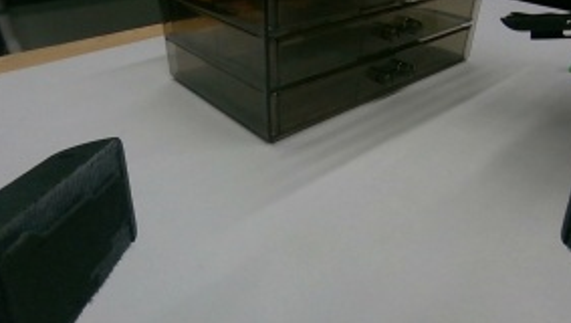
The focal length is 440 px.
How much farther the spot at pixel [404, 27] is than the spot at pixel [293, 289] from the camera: 5.1 inches.
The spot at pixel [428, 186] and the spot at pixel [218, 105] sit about 6.3 inches from each other.
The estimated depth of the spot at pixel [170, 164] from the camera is 10.7 inches.
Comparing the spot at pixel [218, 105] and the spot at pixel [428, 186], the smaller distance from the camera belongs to the spot at pixel [428, 186].
